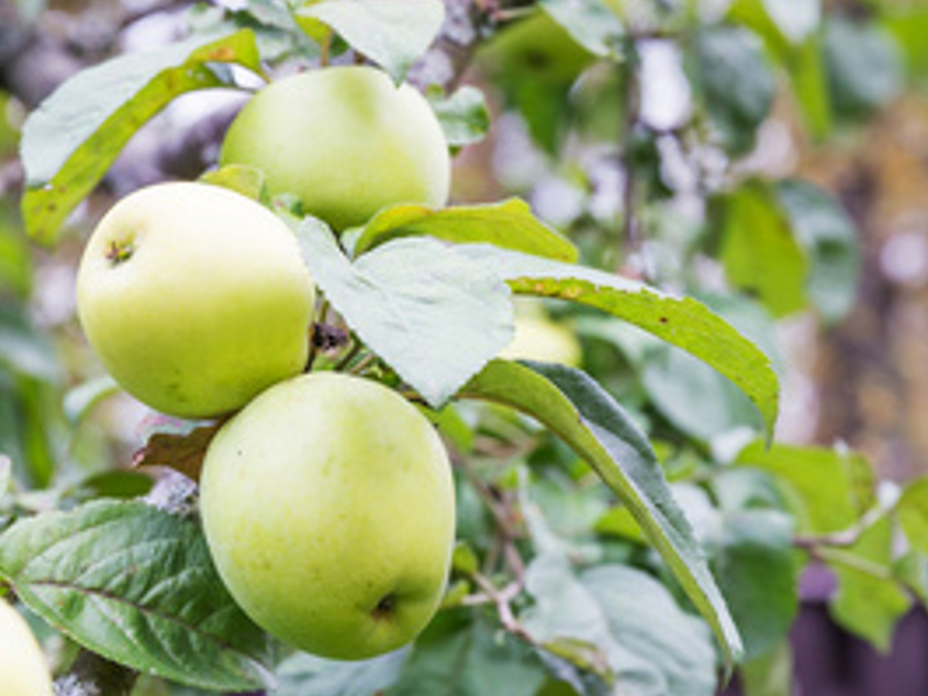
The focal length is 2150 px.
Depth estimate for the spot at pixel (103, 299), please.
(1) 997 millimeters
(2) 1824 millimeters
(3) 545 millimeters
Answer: (3) 545 millimeters
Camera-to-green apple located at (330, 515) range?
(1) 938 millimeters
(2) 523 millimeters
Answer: (2) 523 millimeters
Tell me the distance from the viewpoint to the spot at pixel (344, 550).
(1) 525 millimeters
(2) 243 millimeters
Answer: (1) 525 millimeters
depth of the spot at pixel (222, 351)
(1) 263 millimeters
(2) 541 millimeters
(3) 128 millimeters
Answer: (2) 541 millimeters
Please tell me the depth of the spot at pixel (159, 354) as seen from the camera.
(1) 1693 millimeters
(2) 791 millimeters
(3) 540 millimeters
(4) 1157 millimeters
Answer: (3) 540 millimeters
